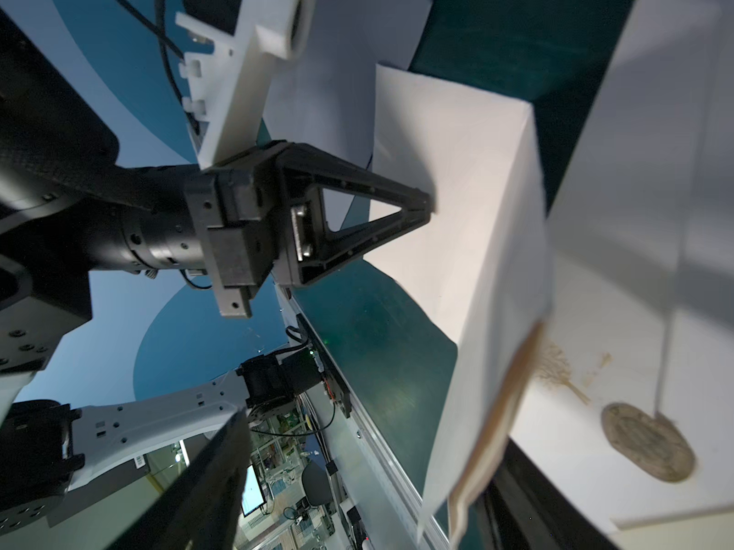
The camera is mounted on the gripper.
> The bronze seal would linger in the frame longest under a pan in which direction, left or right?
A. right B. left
A. right
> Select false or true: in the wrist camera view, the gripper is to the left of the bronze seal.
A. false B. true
B. true
